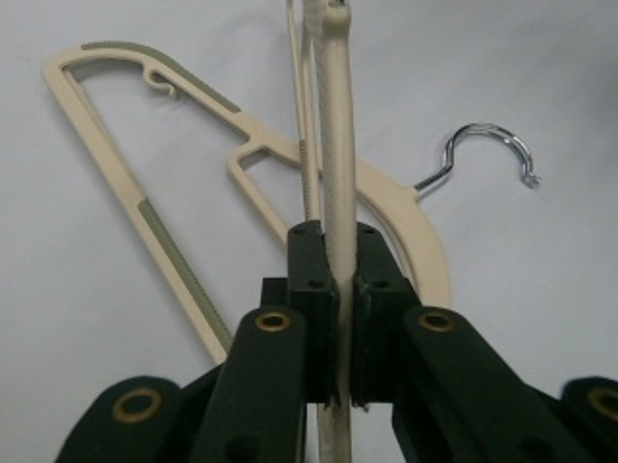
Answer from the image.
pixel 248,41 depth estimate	0.29 metres
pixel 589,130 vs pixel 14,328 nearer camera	Pixel 14,328
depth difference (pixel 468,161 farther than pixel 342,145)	0.16 metres
